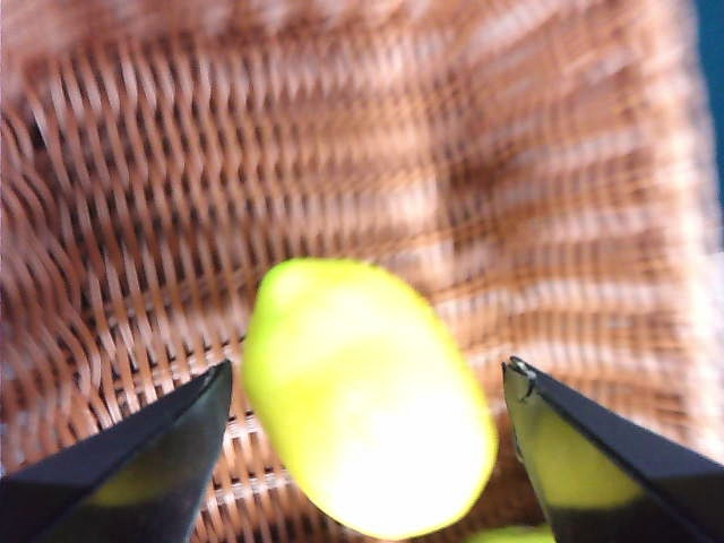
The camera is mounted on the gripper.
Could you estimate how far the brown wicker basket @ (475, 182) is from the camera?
18.3 centimetres, roughly.
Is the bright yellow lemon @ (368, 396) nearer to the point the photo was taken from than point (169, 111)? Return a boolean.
True
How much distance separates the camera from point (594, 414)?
It's 8.4 centimetres away.
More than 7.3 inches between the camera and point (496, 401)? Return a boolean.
False
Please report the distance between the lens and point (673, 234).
Around 13.8 centimetres.
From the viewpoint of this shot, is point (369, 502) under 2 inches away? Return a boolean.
False
